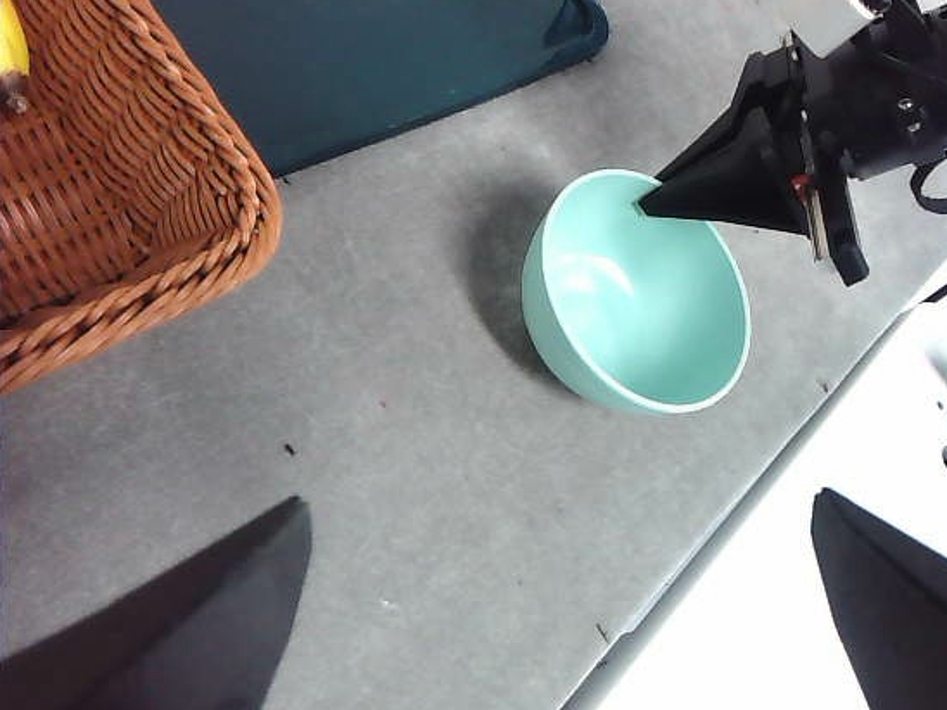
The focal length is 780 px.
Input: If the gripper moved a little to the right in this view, would it get closer to the banana?
1. yes 2. no
Output: 2. no
Input: Which direction in the camera image, left or right, would you advise sending the gripper so it ends up nearer the banana?
1. right 2. left
Output: 2. left
